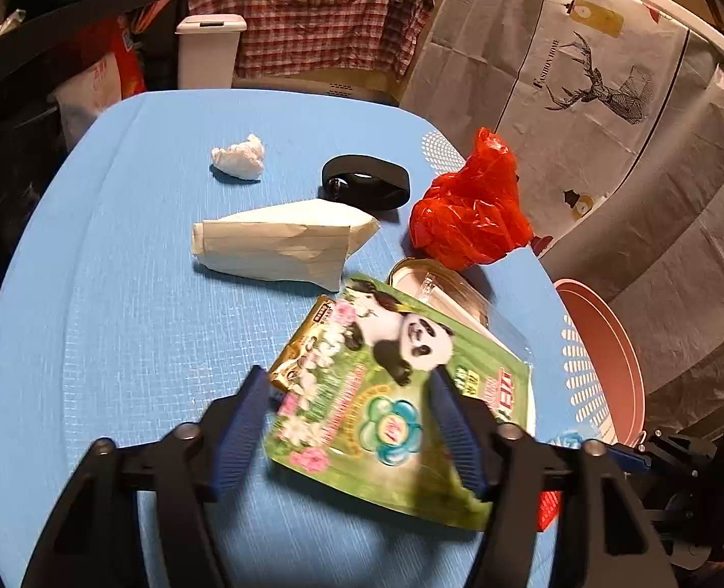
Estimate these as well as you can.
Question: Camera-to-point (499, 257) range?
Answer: 0.192 m

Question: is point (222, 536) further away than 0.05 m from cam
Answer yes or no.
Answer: Yes

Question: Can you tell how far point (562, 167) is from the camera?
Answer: 0.481 m

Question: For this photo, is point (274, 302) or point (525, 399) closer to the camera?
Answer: Point (525, 399)

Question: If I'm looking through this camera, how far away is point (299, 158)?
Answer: 0.258 m

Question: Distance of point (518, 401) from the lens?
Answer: 0.138 m

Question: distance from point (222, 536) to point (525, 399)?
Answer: 0.161 m

